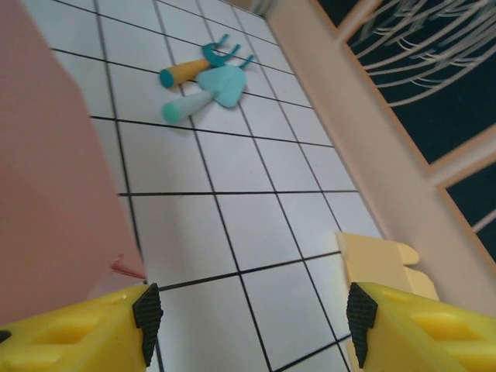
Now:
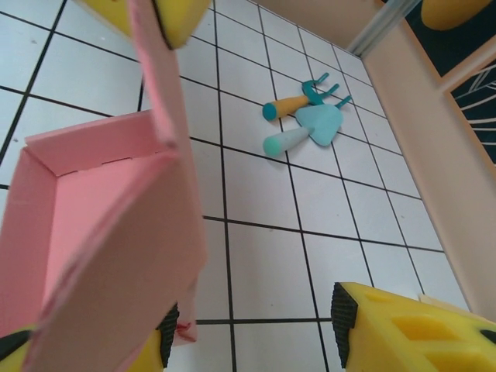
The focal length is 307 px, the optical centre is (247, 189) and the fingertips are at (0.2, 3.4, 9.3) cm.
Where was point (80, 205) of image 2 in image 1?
out of view
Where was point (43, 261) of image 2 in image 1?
out of view
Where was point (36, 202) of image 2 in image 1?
out of view
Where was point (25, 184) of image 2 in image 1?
out of view
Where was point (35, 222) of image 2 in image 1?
out of view
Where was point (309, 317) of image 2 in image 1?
[230, 272]
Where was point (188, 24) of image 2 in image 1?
out of view
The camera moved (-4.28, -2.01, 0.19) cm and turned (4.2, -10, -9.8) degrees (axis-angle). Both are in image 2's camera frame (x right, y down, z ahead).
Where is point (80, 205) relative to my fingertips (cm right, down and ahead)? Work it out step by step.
In image 1: out of view, so can't triangulate
Depth by eye ≈ 23.6 cm
Right of the camera = (x - centre x) * depth / focal length = (80 - 247) * 23.6 / 307 = -12.8 cm
Down from the camera = (y - centre y) * depth / focal length = (205 - 189) * 23.6 / 307 = 1.2 cm
From the fingertips = (right, down, depth) - fingertips = (-12.8, 1.2, 23.6) - (0.2, 3.4, 9.3) = (-13.0, -2.2, 14.3) cm
Is that point where the fingertips would close? no
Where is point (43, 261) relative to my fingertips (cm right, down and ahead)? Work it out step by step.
In image 1: out of view, so can't triangulate
Depth by eye ≈ 21.0 cm
Right of the camera ≈ -14.2 cm
Down from the camera ≈ 5.0 cm
From the fingertips = (right, down, depth) - fingertips = (-14.2, 5.0, 21.0) - (0.2, 3.4, 9.3) = (-14.4, 1.6, 11.7) cm
Is that point where the fingertips would close? no
